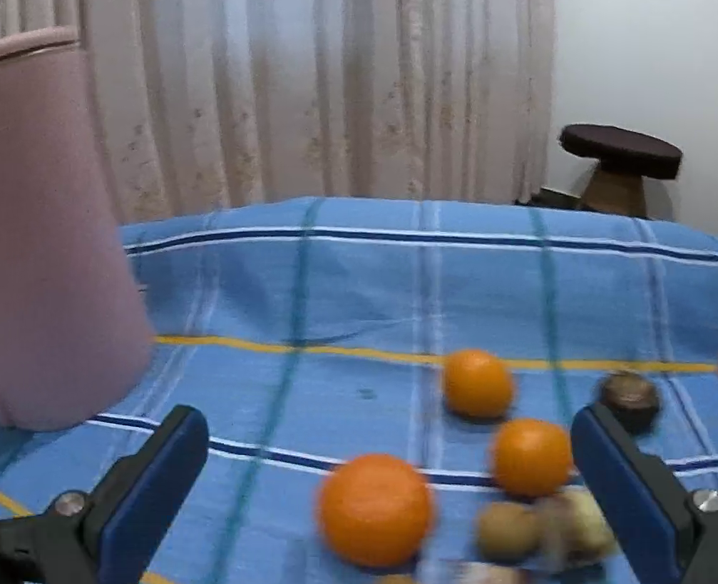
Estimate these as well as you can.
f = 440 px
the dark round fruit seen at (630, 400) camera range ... 7.4 inches.
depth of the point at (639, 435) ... 7.4 inches.
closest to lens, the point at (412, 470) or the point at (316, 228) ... The point at (412, 470).
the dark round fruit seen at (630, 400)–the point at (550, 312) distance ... 3.0 inches.
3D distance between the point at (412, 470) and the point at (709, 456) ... 6.5 inches.
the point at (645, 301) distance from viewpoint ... 9.3 inches.
